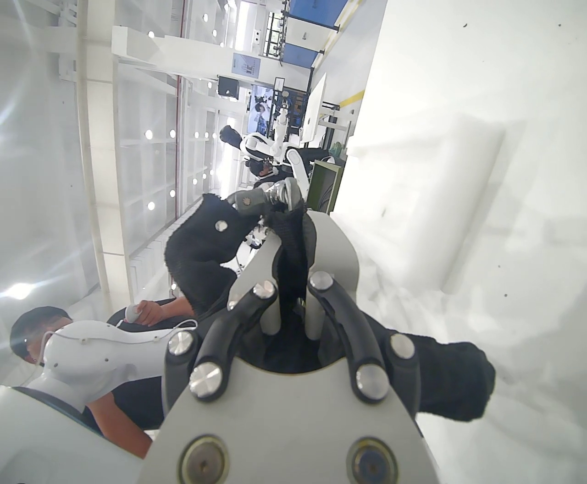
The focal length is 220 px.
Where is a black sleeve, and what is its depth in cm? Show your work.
Position in the image: (196, 249)
Endpoints: (187, 298), (225, 201)
Apparent size = √((225 − 187)² + (298 − 201)²) = 104 px
True size ≈ 5.4 cm
Depth = focal length × true size / apparent size = 220 × 5.4 / 104 = 11.4 cm
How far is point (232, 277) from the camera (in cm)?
11.7
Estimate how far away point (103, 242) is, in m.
4.18
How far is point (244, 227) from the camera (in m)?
0.12
